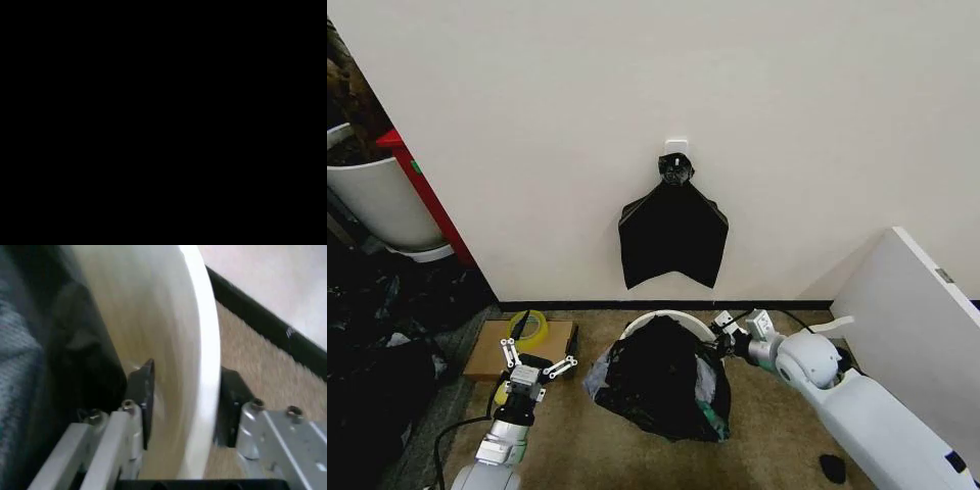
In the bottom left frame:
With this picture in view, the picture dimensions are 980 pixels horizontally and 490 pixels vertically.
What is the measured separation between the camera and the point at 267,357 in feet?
1.333

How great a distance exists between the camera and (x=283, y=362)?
0.399 m

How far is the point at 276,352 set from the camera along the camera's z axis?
0.408 m

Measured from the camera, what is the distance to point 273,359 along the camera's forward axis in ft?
1.324

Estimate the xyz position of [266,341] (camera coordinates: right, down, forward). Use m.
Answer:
(0.265, -0.054, 0.420)

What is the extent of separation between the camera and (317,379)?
1.252ft

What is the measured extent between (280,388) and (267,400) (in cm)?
4.0

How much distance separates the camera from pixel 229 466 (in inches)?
13.28

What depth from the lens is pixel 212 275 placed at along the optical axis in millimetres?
446

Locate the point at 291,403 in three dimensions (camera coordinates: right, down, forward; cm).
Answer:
(29.1, 5.8, 37.0)

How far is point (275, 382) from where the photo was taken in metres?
0.387

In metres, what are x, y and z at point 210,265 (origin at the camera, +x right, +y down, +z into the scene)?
(0.128, -0.206, 0.438)

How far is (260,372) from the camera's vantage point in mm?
398
